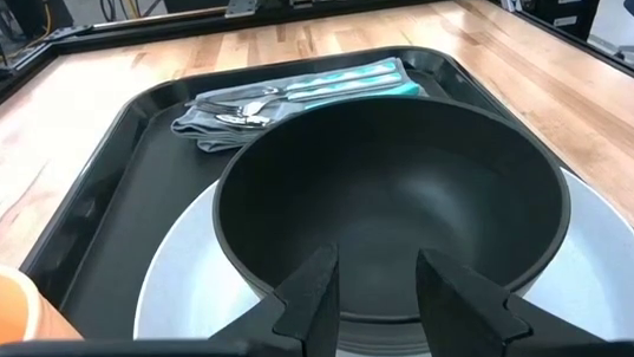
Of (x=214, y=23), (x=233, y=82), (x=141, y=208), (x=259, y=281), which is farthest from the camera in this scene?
(x=214, y=23)

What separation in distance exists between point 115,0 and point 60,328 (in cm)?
432.7

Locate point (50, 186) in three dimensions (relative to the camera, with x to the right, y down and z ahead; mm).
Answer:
(-236, 7, 353)

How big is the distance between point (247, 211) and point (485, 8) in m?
0.571

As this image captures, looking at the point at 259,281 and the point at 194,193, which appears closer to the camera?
the point at 259,281

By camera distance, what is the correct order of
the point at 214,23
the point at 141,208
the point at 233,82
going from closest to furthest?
the point at 141,208 < the point at 233,82 < the point at 214,23

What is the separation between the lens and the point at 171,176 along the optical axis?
1.133ft

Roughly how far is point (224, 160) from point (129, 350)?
1.067ft

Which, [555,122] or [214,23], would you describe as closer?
[555,122]

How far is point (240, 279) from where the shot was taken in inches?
8.36

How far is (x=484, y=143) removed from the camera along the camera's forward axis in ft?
0.643

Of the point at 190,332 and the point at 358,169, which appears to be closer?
the point at 190,332

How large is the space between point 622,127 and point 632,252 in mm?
186

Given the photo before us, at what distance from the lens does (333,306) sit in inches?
3.28

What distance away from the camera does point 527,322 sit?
60mm

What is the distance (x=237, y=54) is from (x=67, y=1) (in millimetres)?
4146

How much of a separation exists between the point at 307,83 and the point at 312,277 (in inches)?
12.78

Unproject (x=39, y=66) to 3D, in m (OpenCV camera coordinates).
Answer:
(-0.417, -0.168, 0.609)

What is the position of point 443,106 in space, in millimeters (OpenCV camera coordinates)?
(70, -39, 209)

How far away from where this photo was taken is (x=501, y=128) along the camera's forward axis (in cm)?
18.5

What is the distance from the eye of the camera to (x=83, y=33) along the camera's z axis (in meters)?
0.684

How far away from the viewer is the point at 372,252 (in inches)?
8.61

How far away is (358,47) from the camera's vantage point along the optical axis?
0.526m
